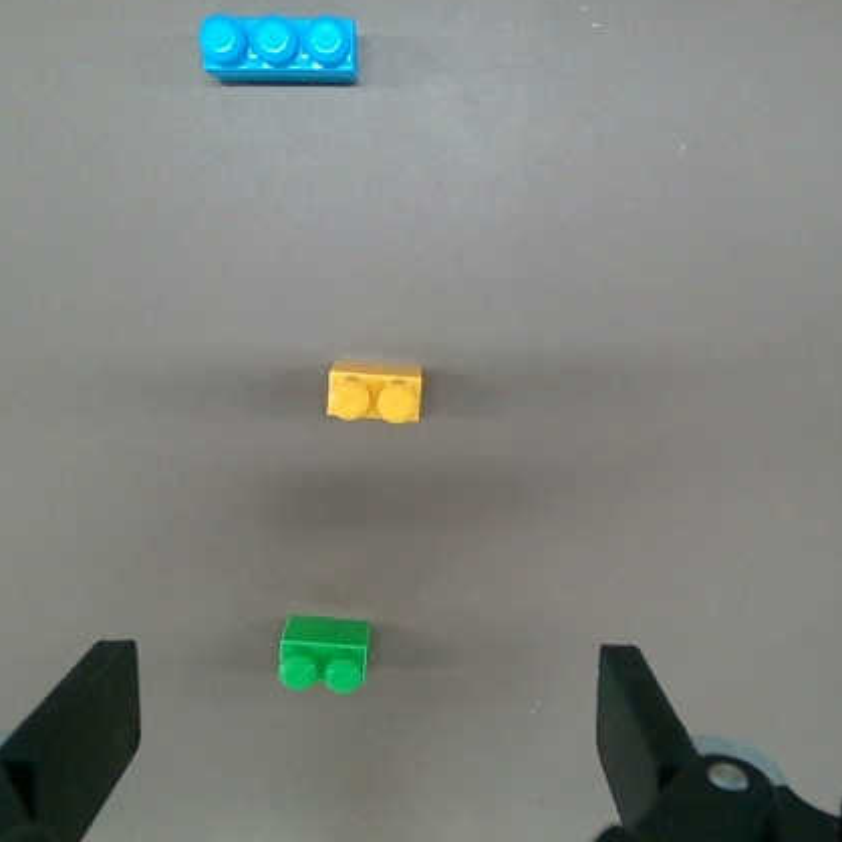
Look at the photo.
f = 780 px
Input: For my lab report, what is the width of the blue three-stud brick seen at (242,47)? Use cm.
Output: 3.8 cm
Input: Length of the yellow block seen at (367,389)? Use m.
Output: 0.060 m
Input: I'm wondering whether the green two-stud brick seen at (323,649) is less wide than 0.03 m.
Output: No
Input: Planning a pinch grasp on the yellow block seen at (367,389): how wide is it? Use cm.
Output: 3.6 cm
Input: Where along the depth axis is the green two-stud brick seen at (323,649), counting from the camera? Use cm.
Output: 56.5 cm
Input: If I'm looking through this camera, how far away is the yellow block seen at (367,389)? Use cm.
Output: 52.4 cm
